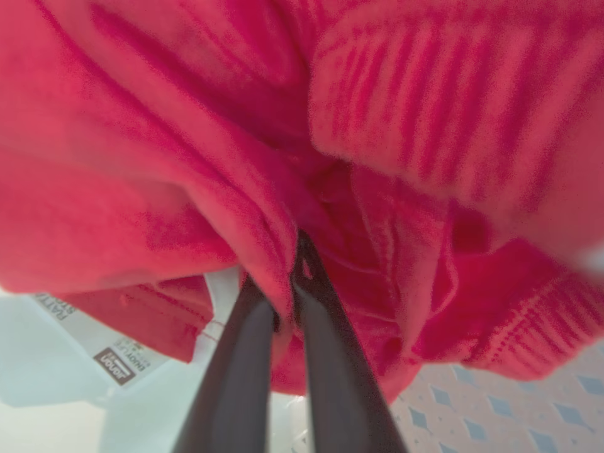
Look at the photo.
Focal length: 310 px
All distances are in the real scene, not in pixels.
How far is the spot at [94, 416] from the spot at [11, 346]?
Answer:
I'd say 47 millimetres.
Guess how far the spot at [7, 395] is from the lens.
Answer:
Roughly 122 millimetres.
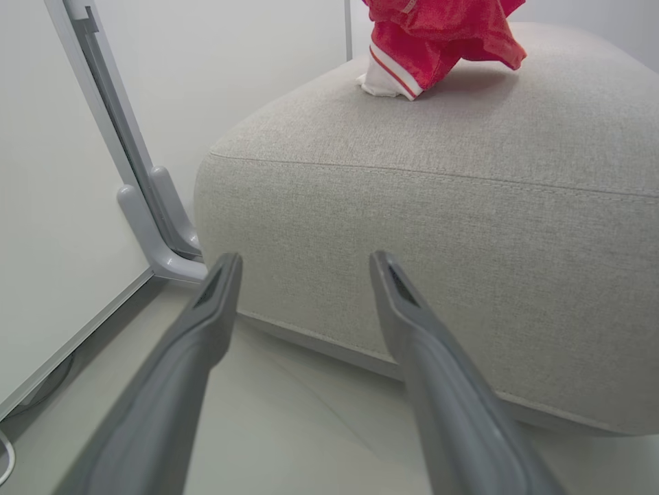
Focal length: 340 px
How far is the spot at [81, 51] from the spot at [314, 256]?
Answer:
I'd say 473 millimetres.
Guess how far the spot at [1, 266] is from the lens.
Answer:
Roughly 405 millimetres.
